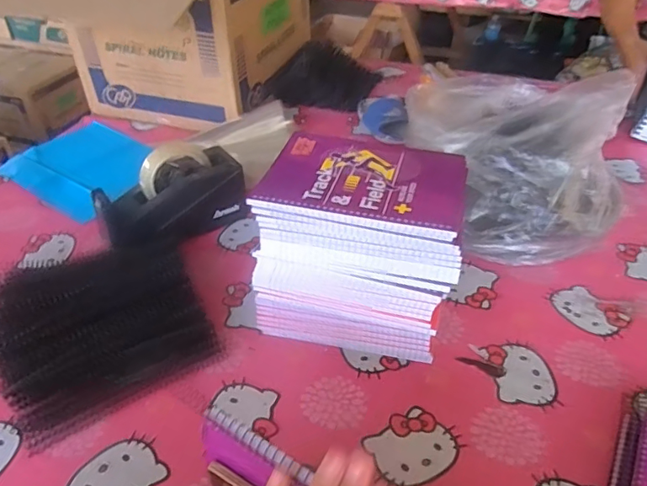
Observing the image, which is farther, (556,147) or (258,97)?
(258,97)

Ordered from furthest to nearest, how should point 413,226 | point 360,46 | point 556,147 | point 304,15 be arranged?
1. point 360,46
2. point 304,15
3. point 556,147
4. point 413,226

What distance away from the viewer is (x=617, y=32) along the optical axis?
1091 mm

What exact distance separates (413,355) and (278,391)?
15.5cm

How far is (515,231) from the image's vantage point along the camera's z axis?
0.65 m

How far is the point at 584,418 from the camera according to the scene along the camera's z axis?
1.707ft

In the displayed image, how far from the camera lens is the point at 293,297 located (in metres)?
0.57

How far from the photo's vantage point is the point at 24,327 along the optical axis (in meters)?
0.55

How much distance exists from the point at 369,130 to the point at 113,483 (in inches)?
29.14

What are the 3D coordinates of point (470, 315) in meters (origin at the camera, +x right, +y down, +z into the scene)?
(0.182, 0.089, 0.635)

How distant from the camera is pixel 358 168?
544 mm

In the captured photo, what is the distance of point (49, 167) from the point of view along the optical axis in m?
0.96

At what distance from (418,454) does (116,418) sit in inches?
11.98

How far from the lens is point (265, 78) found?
1.05 metres

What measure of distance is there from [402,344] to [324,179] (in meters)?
0.20

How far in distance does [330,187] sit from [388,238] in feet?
0.26

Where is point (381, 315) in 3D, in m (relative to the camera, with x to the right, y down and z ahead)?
(0.062, 0.078, 0.553)

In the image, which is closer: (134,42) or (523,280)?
(523,280)

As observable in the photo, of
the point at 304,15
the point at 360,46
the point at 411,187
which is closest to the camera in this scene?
the point at 411,187

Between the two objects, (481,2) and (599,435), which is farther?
(481,2)

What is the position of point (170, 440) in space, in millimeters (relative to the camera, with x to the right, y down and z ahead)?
(-151, 195, 509)

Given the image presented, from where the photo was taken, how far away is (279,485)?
0.31 meters

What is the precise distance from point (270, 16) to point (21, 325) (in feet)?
2.48
